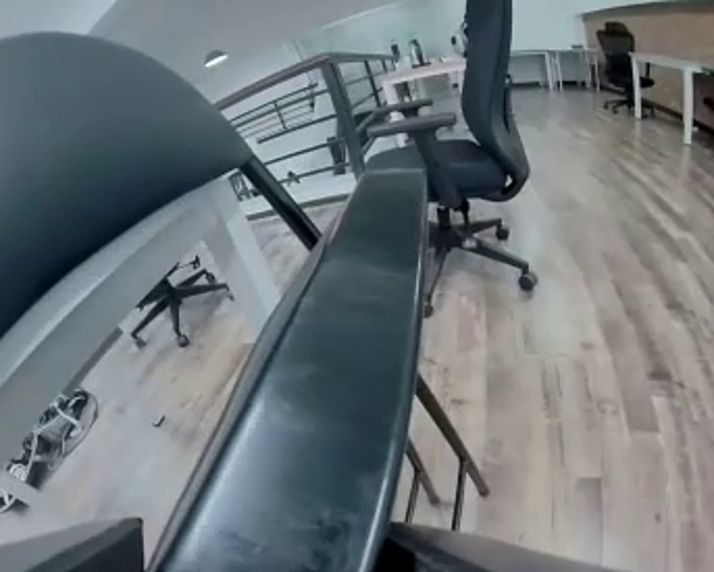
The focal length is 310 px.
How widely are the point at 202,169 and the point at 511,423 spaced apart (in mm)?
864

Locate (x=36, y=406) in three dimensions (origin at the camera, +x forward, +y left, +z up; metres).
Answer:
(0.131, 0.217, -0.072)

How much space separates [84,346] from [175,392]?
1094 mm

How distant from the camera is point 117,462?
0.789 meters

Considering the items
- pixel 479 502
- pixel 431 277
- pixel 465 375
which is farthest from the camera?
pixel 431 277

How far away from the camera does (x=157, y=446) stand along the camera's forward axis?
0.846 metres

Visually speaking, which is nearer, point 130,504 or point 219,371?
point 130,504

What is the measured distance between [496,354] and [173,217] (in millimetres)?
964

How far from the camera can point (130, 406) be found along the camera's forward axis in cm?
102.3

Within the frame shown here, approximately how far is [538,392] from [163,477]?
1.167 metres

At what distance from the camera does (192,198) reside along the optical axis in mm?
283

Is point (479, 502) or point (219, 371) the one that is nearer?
point (479, 502)

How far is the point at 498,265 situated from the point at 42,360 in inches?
57.21

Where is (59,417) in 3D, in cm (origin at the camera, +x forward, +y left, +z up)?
(97.6, 142.0, -57.6)

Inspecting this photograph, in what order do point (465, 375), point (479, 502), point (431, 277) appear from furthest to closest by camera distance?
point (431, 277) → point (465, 375) → point (479, 502)

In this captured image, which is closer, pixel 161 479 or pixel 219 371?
pixel 161 479

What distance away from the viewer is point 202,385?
1078 mm

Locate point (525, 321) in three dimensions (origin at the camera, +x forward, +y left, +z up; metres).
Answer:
(1.066, -0.565, -0.095)

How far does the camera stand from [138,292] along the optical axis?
0.774 feet

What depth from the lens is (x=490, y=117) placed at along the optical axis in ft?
3.140

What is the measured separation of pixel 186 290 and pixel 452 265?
1.278m

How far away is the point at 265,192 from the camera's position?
38.2cm

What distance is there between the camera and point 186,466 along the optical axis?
77.4 centimetres
